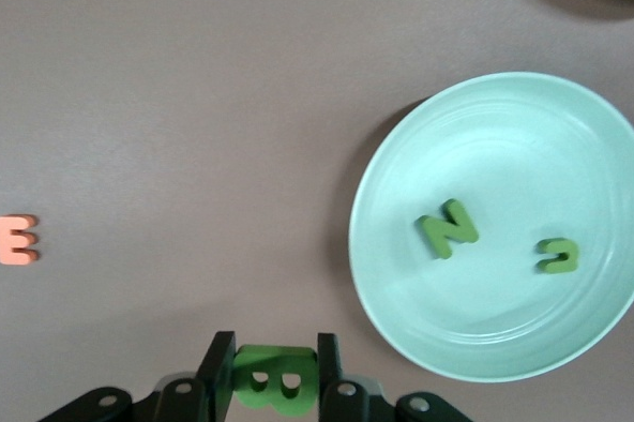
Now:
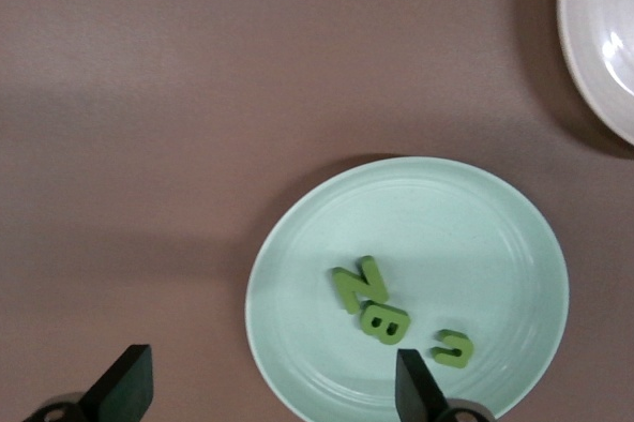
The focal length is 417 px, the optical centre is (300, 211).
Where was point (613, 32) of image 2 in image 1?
out of view
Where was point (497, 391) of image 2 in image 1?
[617, 281]
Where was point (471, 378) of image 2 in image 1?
[587, 277]
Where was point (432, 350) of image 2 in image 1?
[538, 265]
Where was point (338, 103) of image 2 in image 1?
[364, 70]
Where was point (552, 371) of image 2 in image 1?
out of view
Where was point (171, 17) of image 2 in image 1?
[189, 54]
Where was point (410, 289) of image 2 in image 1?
[495, 215]
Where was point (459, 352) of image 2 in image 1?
[566, 255]
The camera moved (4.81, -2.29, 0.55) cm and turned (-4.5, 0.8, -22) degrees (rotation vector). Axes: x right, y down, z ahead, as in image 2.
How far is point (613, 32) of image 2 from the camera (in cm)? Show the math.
Same point in image 1: out of view, so can't triangulate
Depth ≈ 23.2 cm
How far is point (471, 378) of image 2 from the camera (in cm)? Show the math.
Same point in image 1: (587, 277)
Lens distortion: small
With the camera's turn undone = (587, 277) rotated by (4.5, -0.8, 22) degrees = (535, 343)
Disparity in x = 535 - 471 = 64 px
Pixels from centre = 535 - 300 = 235 px
Depth = (focal length · move right - pixels from centre · move ahead) / disparity = (417 · 4.81 - 235 · 0.55) / 64 = (2005.77 - 129.25) / 64 = 1876.52 / 64 = 29.3 cm
